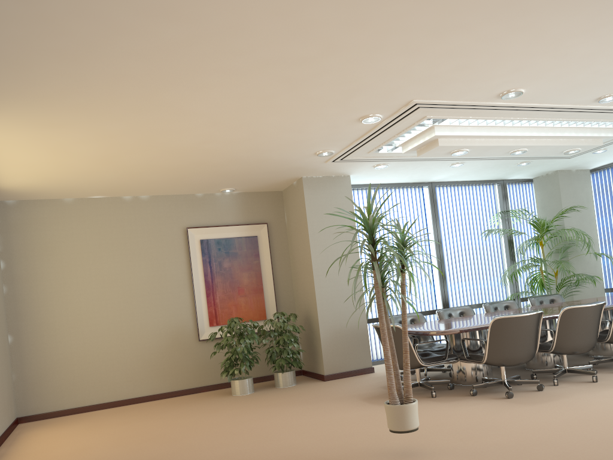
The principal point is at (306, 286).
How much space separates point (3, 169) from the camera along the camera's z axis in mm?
5835

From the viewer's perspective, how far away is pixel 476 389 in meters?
6.02

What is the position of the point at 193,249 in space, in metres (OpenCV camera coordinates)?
(-1.73, -0.56, 8.07)

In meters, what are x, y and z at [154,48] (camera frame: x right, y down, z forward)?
(-1.02, -1.59, 3.54)

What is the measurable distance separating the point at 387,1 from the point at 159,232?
548cm

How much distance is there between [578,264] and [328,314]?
5078 mm

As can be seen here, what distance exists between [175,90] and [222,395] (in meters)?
4.55

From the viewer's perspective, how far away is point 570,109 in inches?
235

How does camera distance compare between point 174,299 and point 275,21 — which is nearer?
point 275,21

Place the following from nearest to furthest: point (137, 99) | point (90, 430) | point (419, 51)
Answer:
1. point (419, 51)
2. point (137, 99)
3. point (90, 430)

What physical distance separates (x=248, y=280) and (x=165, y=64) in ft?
15.8

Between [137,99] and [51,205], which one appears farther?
[51,205]

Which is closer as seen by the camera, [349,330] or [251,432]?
[251,432]

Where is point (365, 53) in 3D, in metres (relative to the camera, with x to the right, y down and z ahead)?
(0.44, -1.75, 3.97)

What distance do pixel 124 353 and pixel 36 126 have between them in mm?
3830

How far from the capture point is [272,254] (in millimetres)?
8560

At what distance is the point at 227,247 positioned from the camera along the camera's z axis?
8269 mm

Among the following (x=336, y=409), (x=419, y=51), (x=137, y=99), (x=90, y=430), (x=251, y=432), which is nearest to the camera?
(x=419, y=51)

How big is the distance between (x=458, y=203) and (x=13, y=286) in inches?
292

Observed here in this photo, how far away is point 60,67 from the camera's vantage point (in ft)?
12.0

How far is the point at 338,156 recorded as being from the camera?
6819 mm

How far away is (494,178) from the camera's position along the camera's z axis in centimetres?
978

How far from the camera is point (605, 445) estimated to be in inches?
146
